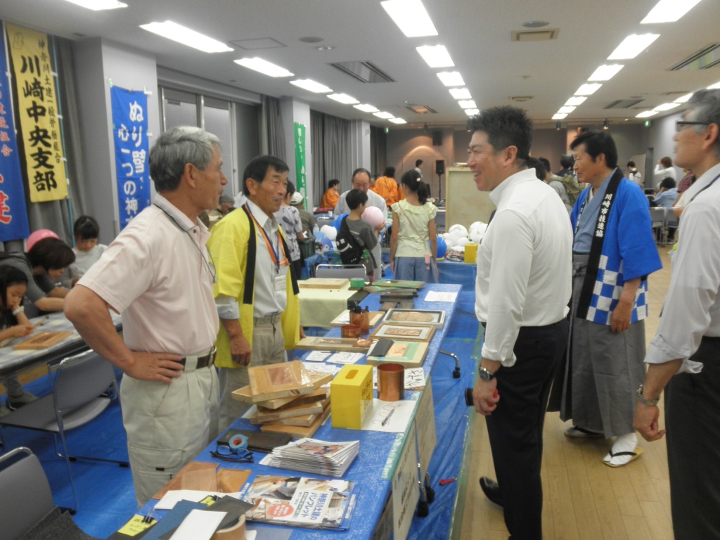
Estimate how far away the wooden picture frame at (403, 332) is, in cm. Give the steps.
Edges: (374, 330), (433, 334)
True span ≈ 28.6 cm
Span in pixels = √((433 - 374)² + (334 - 330)²) = 59 px
Focal length ≈ 520 px
Distance = focal length · true span / span in pixels = 520 · 28.6 / 59 = 252.1 cm
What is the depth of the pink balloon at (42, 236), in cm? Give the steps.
Edges: (25, 249), (58, 235)
True span ≈ 30.9 cm
Span in pixels = √((58 - 25)² + (249 - 235)²) = 36 px
Distance = focal length · true span / span in pixels = 520 · 30.9 / 36 = 446.3 cm
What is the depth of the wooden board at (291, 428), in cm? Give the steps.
Edges: (260, 428), (330, 407)
True span ≈ 23.0 cm
Span in pixels = √((330 - 260)² + (428 - 407)²) = 73 px
Distance = focal length · true span / span in pixels = 520 · 23.0 / 73 = 163.8 cm
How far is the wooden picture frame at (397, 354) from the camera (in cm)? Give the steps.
Edges: (368, 352), (426, 355)
True span ≈ 24.4 cm
Span in pixels = √((426 - 368)² + (355 - 352)²) = 58 px
Distance = focal length · true span / span in pixels = 520 · 24.4 / 58 = 218.8 cm
